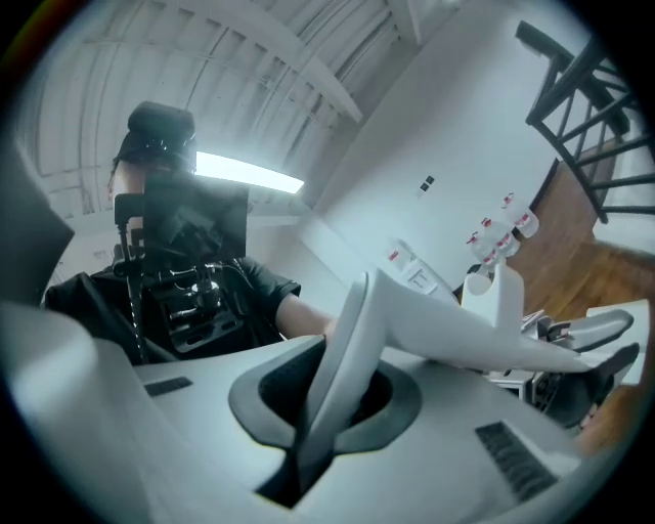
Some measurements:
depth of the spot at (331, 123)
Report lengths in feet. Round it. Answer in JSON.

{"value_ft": 6}

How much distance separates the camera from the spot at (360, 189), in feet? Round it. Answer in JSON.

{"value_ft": 7}

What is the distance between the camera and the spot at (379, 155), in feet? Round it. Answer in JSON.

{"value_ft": 6}

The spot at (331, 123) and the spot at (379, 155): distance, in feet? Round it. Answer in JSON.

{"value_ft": 3}

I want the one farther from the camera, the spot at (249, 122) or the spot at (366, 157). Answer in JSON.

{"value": "spot at (366, 157)"}

